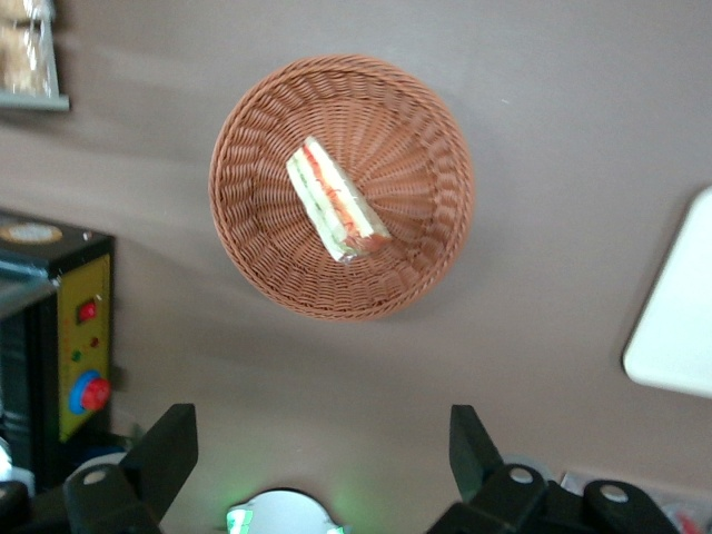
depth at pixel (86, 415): 57cm
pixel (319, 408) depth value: 63cm
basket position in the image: (261, 278)
